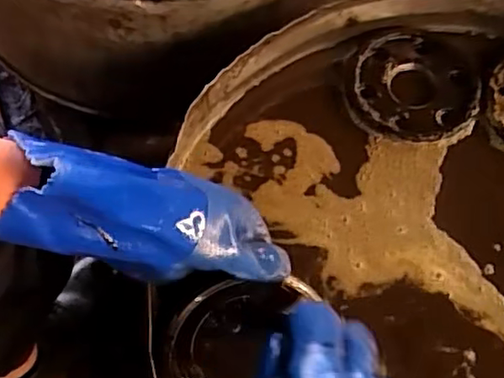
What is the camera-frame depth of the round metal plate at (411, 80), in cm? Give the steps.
Edge pixels: (341, 86), (481, 86)
Real size across the line of sight ~ 12.8 cm
Size in pixels = 481 - 341 = 140 px
Focal length ~ 610 px
Depth = focal length * real size / size in pixels = 610 * 12.8 / 140 = 55.8 cm
